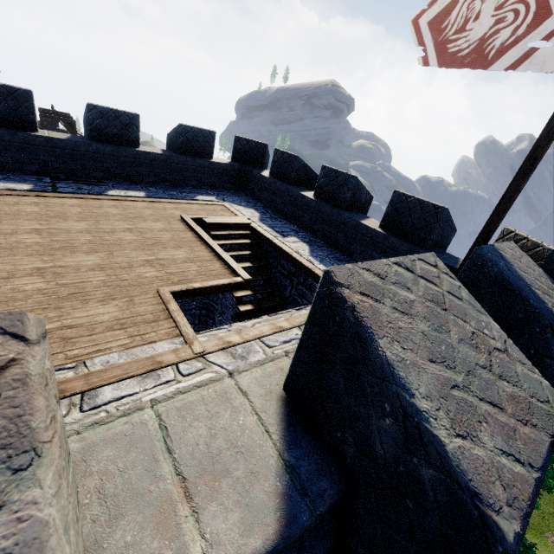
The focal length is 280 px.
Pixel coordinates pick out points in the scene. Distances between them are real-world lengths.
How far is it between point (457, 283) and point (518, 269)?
5.51 feet

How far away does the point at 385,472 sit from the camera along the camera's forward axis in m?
1.36

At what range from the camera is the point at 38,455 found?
611mm

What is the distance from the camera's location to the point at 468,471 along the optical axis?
111 centimetres

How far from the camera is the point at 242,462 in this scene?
148 cm

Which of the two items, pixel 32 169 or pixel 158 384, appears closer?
pixel 158 384

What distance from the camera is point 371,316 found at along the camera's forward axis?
1427 millimetres

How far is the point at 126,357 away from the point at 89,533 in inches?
87.4

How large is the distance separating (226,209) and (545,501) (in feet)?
109

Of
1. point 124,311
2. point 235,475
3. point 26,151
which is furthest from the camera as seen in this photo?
point 26,151

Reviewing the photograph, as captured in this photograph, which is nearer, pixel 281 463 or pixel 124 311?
pixel 281 463

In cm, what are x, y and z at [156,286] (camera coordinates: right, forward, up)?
(-192, 441, -16)

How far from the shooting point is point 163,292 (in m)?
4.23

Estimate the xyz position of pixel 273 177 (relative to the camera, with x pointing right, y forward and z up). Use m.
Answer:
(-0.11, 10.17, 3.67)

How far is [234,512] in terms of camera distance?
129 cm

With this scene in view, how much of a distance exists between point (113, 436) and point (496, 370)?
2.19 m

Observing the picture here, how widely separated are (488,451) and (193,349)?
2917mm

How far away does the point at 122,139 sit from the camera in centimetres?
855

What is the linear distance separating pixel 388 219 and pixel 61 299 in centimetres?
673

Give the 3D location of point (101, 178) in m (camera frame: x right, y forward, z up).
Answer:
(-5.39, 8.52, 3.02)

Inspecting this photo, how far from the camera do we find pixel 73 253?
15.4ft

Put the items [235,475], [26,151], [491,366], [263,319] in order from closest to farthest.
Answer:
[235,475]
[491,366]
[263,319]
[26,151]

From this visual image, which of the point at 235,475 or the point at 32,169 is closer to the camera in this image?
the point at 235,475
